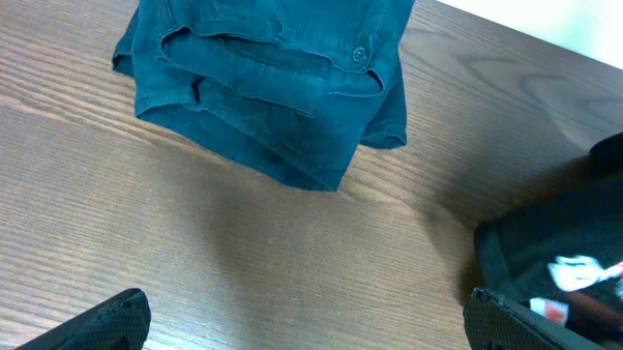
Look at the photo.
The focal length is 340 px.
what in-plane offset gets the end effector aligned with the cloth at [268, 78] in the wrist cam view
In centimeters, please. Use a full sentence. The gripper is lined up with the cloth at [268, 78] once it moves 4.0 cm to the left and 2.4 cm up.
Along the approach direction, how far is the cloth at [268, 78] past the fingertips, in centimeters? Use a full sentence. In the gripper's forward direction, the gap from the tips to the cloth at [268, 78] measures 26.9 cm.
